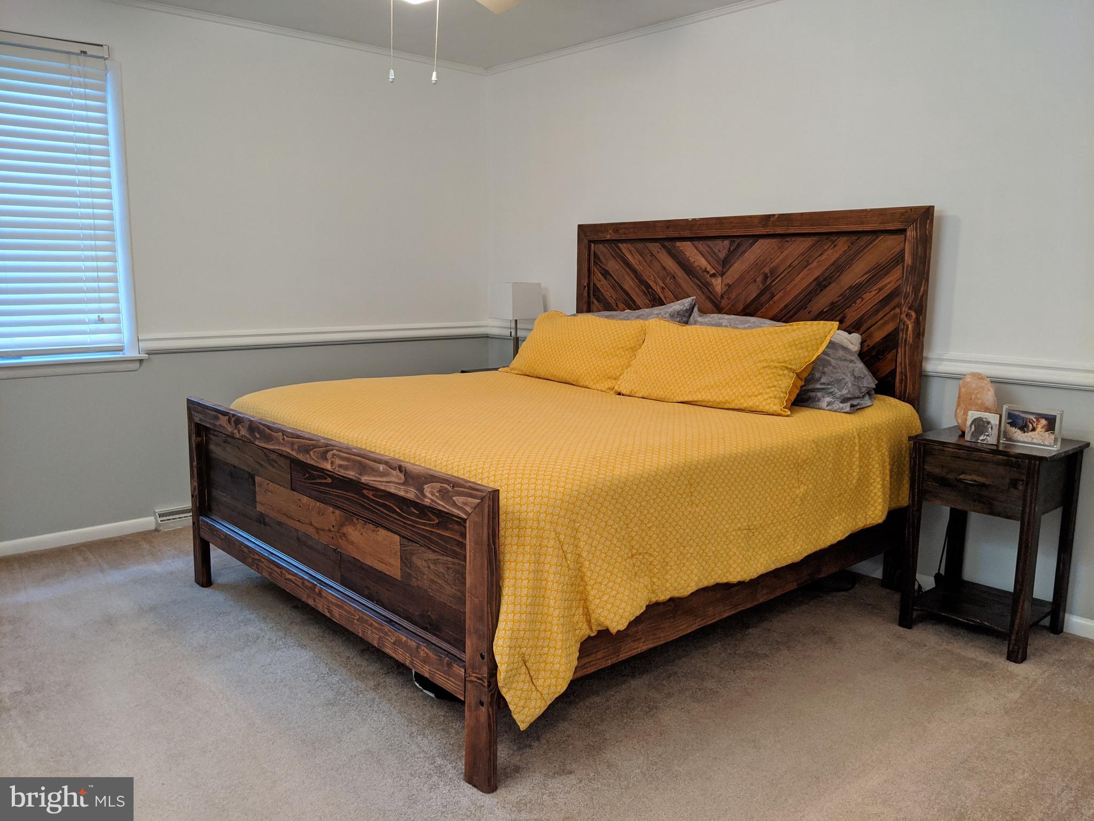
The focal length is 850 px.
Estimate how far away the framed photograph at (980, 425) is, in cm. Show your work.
Edges: (966, 425), (999, 430)
Real size ≈ 11.6 cm
Apparent size = √((999 − 966)² + (430 − 425)²) = 33 px
Distance = focal length × real size / apparent size = 850 × 11.6 / 33 = 298.8 cm
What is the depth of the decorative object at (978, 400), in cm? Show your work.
Edges: (965, 375), (965, 430)
Real size ≈ 20.0 cm
Apparent size = 430 − 375 = 55 px
Distance = focal length × real size / apparent size = 850 × 20.0 / 55 = 309.1 cm
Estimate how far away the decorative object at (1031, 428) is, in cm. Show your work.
Edges: (1001, 422), (1061, 429)
Real size ≈ 20.6 cm
Apparent size = √((1061 − 1001)² + (429 − 422)²) = 60 px
Distance = focal length × real size / apparent size = 850 × 20.6 / 60 = 291.8 cm
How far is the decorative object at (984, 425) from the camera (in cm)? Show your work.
Edges: (966, 425), (999, 430)
Real size ≈ 11.5 cm
Apparent size = √((999 − 966)² + (430 − 425)²) = 33 px
Distance = focal length × real size / apparent size = 850 × 11.5 / 33 = 296.2 cm
